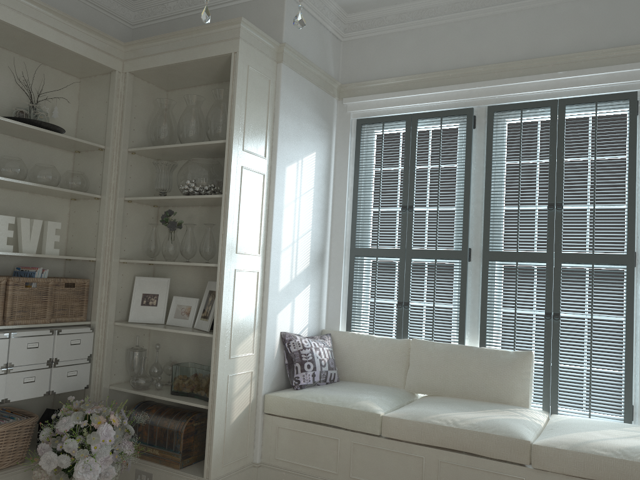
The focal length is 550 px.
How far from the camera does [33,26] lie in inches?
123

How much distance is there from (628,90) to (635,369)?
1.64m

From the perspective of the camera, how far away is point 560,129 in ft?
11.3

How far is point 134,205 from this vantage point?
148 inches

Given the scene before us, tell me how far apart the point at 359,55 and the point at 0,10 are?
236 centimetres

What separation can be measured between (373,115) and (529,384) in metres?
2.14

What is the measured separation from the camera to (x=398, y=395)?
3469 mm

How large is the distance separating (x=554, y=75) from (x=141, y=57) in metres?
2.64

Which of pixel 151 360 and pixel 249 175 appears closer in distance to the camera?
pixel 249 175

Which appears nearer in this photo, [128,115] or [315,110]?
[128,115]

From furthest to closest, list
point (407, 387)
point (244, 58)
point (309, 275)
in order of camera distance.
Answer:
point (309, 275) → point (407, 387) → point (244, 58)

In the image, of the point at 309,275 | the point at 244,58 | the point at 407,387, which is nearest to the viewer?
the point at 244,58

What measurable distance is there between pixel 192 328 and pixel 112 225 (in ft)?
2.82

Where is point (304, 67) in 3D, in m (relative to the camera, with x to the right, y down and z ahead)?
(-0.11, -1.17, 3.77)

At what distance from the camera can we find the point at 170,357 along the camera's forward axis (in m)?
3.71

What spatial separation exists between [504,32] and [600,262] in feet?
5.32

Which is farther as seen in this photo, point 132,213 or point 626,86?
point 132,213

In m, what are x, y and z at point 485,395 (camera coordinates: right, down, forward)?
(1.01, 0.95, 3.37)

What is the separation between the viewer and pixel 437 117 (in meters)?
3.90

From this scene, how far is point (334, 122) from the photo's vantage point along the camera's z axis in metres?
4.19

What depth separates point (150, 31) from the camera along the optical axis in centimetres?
417

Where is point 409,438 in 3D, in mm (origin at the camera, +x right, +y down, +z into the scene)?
(477, 1062, 2968)

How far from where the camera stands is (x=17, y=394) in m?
3.06
